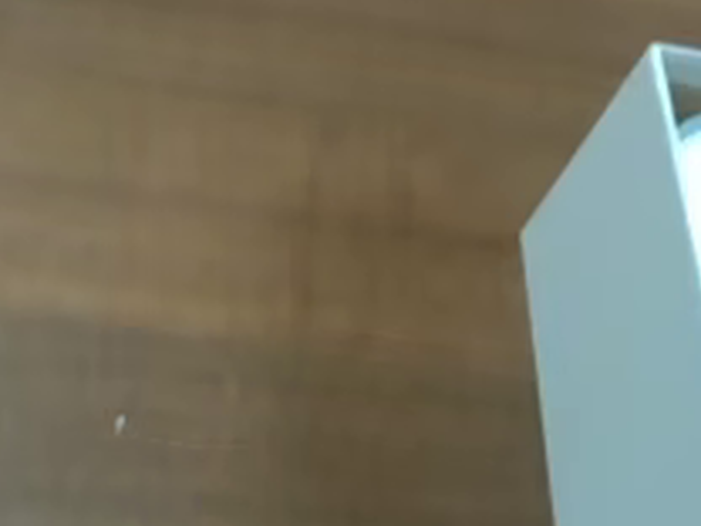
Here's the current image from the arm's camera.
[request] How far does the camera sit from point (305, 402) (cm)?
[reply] 35.4
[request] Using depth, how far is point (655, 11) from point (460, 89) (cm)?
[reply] 12.1
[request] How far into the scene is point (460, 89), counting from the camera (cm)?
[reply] 44.9
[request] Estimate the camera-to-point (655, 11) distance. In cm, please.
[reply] 50.9
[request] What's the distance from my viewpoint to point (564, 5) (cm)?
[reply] 49.3
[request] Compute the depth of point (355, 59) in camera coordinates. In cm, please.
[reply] 44.3
